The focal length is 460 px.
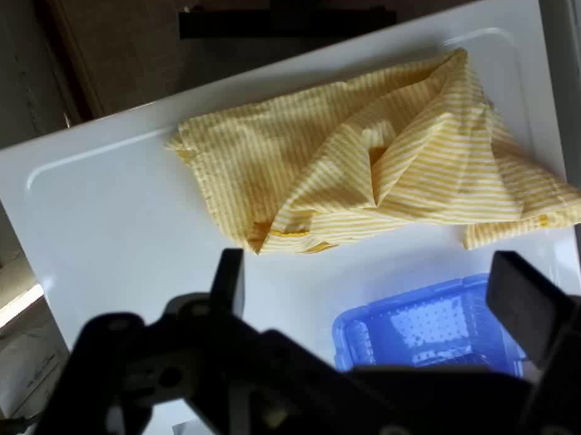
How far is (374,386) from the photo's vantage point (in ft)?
0.299

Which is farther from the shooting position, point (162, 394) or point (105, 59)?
point (105, 59)

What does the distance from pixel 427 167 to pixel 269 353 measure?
48.5 cm

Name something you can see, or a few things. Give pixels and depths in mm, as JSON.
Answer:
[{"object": "towel", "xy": [406, 160], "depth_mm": 534}]

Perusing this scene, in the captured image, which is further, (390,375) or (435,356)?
(435,356)

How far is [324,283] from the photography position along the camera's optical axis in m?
0.643

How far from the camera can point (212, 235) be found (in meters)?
0.624

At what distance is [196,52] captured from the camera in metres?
1.451

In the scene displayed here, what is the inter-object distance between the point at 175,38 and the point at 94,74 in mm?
291

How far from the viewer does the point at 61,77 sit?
145.8 centimetres

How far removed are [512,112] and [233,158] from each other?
371 millimetres

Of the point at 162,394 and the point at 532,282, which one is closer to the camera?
the point at 162,394

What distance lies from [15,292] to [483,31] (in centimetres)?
103.8

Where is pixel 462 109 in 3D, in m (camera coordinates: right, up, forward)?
(0.195, 0.123, 0.522)

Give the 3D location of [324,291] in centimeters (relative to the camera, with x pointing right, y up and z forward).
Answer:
(4.8, -10.6, 64.6)

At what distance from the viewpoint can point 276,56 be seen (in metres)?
1.452

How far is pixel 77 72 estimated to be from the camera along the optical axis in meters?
1.459

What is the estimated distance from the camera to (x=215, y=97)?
1.947ft
